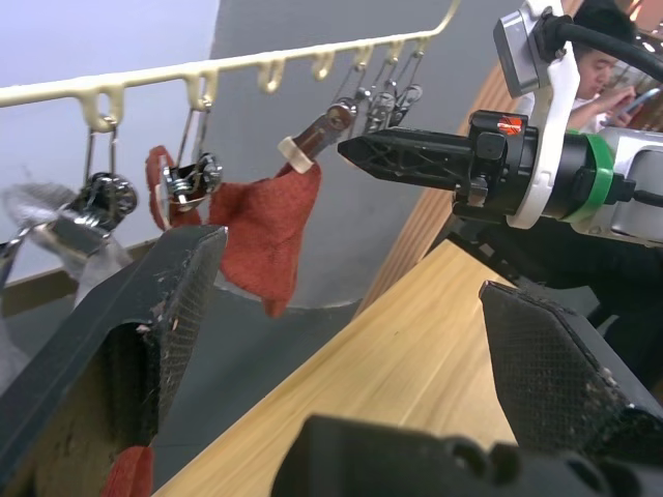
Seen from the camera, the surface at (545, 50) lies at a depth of 19cm.
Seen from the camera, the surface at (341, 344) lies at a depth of 47cm.
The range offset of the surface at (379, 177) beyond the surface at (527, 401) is 16cm.
